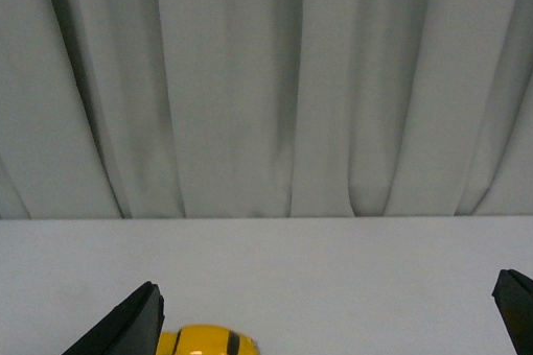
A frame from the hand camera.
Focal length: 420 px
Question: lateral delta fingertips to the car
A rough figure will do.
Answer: Left: 7 centimeters

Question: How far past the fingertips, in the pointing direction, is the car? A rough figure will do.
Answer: 15 centimeters

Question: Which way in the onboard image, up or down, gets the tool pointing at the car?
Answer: Down

